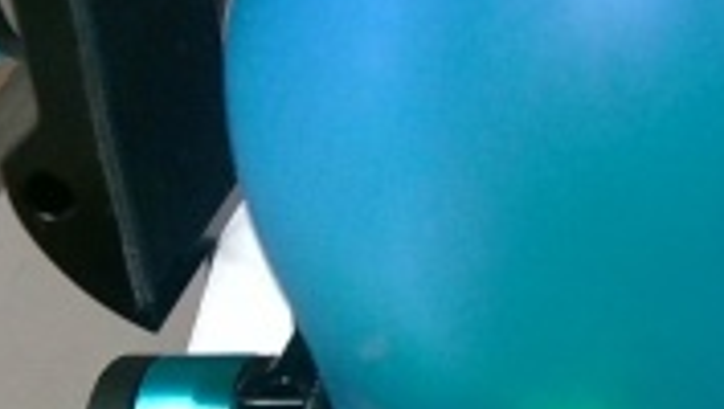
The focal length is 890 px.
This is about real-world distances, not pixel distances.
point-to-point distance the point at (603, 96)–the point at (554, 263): 1 centimeter
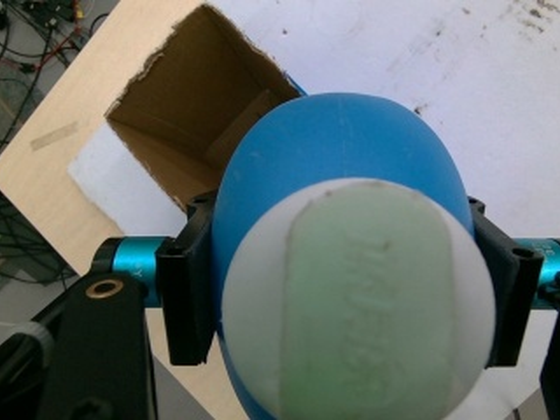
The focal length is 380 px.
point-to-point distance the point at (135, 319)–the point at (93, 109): 43 centimeters
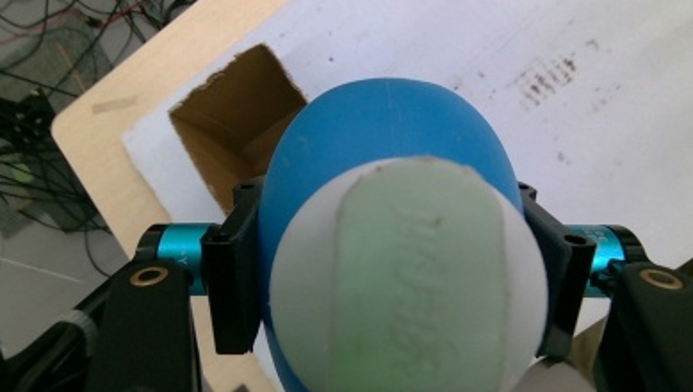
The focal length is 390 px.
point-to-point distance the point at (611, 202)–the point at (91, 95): 64 centimeters
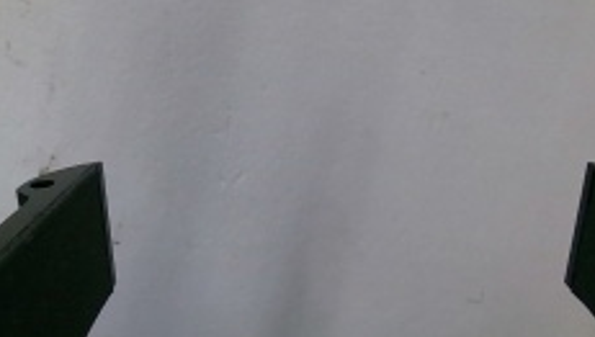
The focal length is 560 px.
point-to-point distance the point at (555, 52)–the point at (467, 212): 8 centimeters
